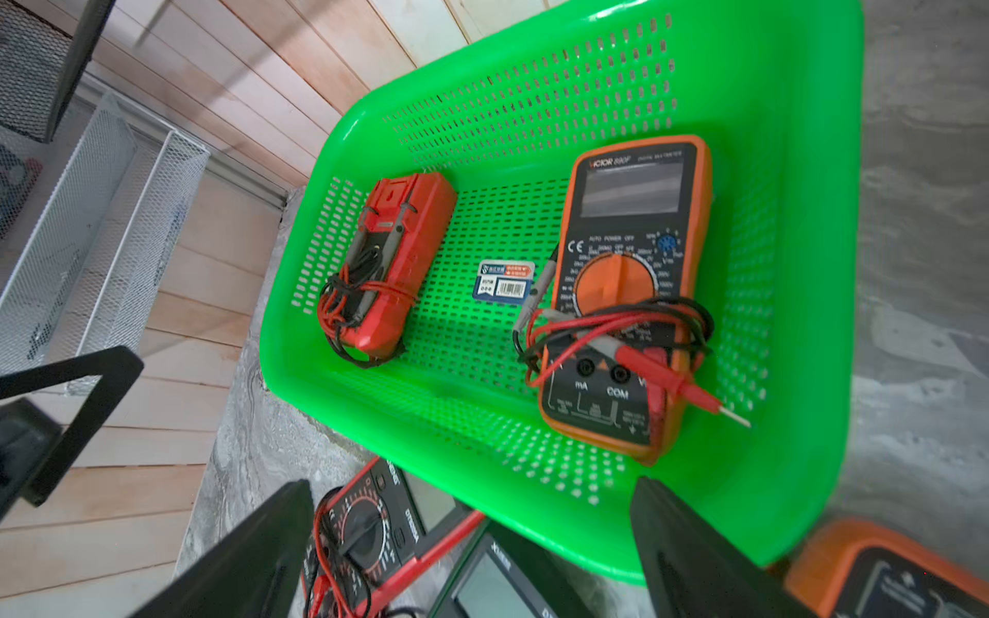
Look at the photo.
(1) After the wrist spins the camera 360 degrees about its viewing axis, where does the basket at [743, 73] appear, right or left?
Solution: Right
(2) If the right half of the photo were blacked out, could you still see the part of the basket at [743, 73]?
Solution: No
